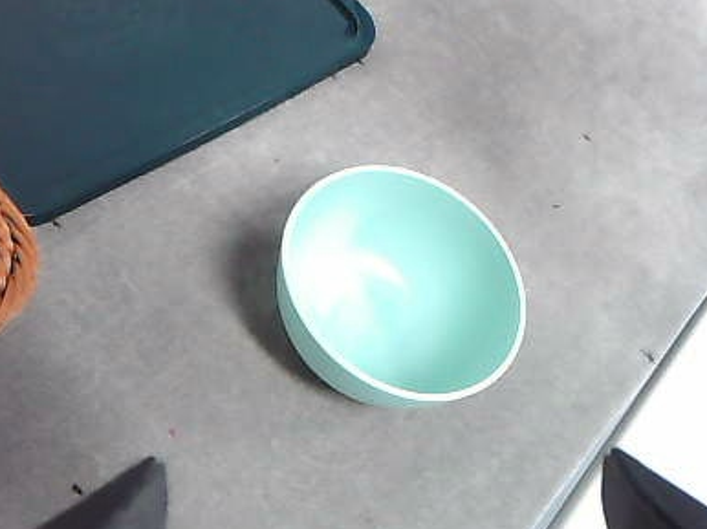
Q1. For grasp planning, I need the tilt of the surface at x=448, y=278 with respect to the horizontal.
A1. Roughly 54 degrees.

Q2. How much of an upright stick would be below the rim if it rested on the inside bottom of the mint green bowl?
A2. Roughly 2 in.

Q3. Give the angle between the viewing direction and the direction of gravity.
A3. Roughly 37 degrees.

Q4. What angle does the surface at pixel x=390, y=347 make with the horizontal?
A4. Roughly 17 degrees.

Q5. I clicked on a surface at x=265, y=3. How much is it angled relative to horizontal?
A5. Roughly 0 degrees.

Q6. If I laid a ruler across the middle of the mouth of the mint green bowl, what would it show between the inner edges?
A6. Roughly 5 in.

